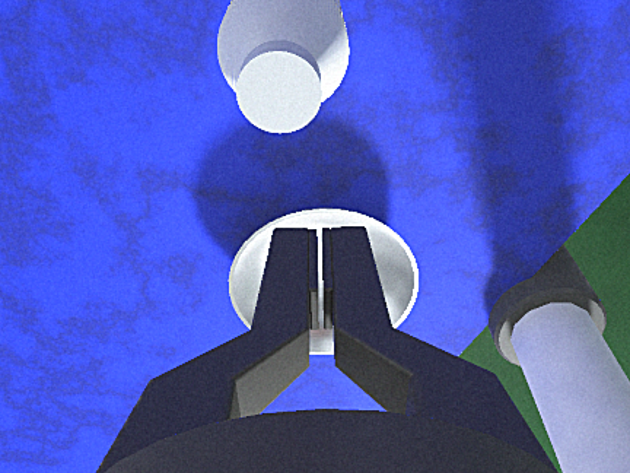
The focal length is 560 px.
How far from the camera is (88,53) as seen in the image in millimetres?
339

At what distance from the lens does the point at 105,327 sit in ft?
1.547

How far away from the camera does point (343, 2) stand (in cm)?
32.4

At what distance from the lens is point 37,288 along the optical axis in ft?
1.462

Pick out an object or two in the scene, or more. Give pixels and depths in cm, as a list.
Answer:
- bottle (285, 27): 20.5 cm

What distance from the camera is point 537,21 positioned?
0.332m

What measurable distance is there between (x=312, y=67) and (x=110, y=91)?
0.211 m

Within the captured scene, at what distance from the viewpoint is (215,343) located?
48.5 centimetres

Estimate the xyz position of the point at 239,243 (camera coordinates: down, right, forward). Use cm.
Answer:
(0.5, -5.7, 42.4)

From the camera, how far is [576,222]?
16.46 inches

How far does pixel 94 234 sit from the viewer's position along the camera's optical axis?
0.417 m

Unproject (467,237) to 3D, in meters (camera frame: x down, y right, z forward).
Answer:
(0.000, 0.115, 0.424)
